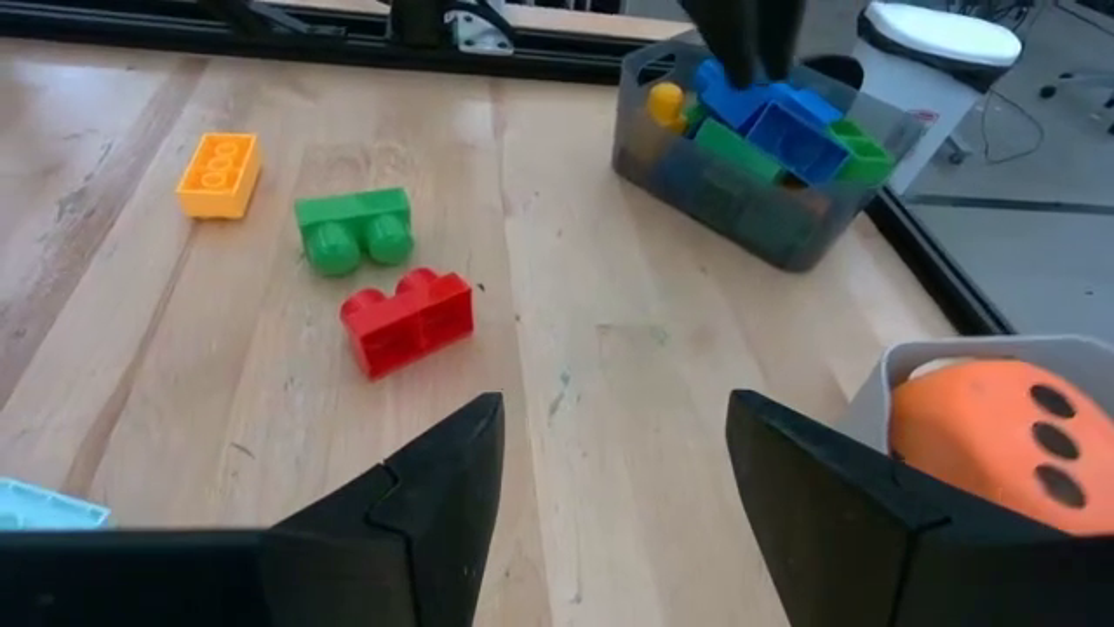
### Cropping away the half of the image without the green block at (x=354, y=225), which half would be kept, left or right?
Left.

### Which way should the grey plastic bin at (x=787, y=223) slide to get closer to the centre of the photo, left or right?
Left.

### Starting from the middle of the photo, should the arm slide left or right to touch the blue block at (x=810, y=154)?
Right.

### If you nudge a selection box from the green block at (x=354, y=225) to the blue block at (x=810, y=154) on this image using arrow keys, do you press right or left?
Right.

### Compared with panning left, does panning the camera right carry less or more chance of the grey plastic bin at (x=787, y=223) blocking the middle of the view?
More.

